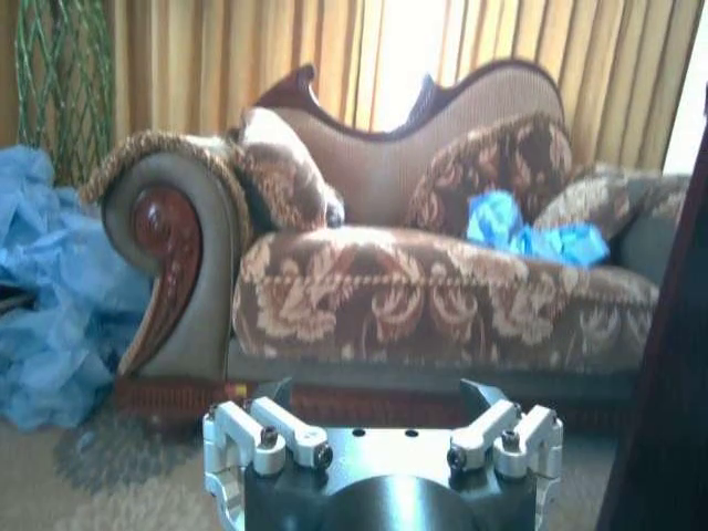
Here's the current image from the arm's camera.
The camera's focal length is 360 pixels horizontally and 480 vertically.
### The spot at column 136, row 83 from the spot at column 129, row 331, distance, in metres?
1.522 m

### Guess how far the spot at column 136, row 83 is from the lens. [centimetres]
214.2 cm

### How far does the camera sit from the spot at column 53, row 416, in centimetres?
95.3 cm

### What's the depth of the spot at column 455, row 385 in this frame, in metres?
1.067 m

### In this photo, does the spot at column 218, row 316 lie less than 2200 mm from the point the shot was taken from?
Yes

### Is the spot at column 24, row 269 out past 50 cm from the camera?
Yes

